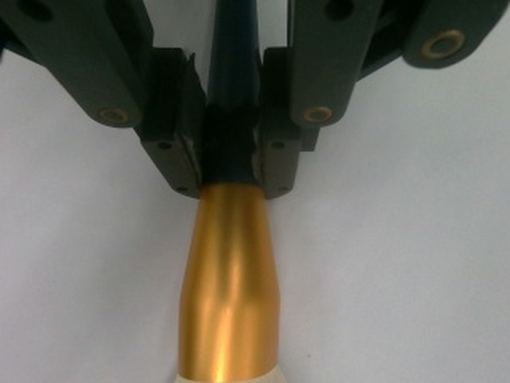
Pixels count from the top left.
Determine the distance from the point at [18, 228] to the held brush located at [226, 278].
around 3.1 inches

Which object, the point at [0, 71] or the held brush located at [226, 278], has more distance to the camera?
the point at [0, 71]

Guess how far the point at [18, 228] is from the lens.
around 4.4 inches

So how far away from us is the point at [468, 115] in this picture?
around 4.1 inches

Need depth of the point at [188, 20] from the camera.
around 4.6 inches

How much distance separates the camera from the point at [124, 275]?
around 4.2 inches

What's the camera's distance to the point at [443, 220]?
around 3.9 inches

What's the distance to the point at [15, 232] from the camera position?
around 4.4 inches

